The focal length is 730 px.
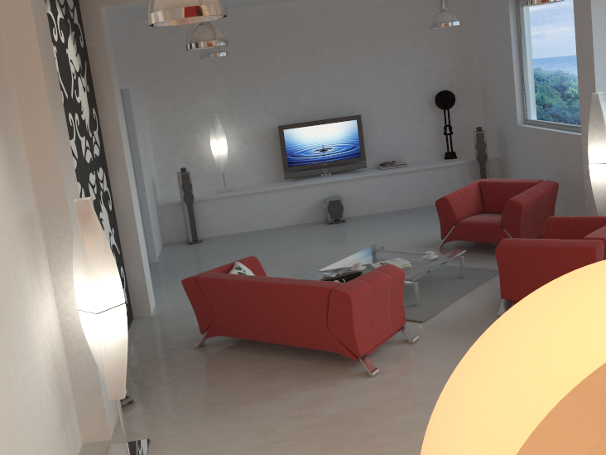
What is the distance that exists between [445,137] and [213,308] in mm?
6965

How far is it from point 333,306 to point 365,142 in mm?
6817

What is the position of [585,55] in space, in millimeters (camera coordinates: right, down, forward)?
(3097, -1890, 8091)

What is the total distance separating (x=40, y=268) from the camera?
4.80 metres

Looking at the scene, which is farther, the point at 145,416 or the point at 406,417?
the point at 145,416

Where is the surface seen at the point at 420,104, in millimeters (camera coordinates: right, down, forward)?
(1940, -2033, 12172)

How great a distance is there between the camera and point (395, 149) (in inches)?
483

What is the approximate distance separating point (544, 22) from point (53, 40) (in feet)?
21.6

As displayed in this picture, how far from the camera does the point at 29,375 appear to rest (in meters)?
4.29

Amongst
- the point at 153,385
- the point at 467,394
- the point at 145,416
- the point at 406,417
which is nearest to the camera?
the point at 467,394

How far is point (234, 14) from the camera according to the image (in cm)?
1159

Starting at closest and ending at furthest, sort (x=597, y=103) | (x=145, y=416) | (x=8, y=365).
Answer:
(x=8, y=365) → (x=145, y=416) → (x=597, y=103)

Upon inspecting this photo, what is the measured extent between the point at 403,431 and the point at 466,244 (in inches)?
187

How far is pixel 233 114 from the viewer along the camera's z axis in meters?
11.9

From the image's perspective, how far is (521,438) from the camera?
70.8 inches

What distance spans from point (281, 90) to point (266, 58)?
0.57 meters

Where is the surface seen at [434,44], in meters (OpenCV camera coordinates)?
(2.15, -3.00, 11.99)

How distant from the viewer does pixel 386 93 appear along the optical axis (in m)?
12.1

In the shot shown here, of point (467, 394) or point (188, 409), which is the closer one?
point (467, 394)

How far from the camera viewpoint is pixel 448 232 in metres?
9.02

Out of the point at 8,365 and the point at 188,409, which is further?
the point at 188,409

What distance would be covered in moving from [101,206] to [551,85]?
20.3ft

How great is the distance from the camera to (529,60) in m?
10.4
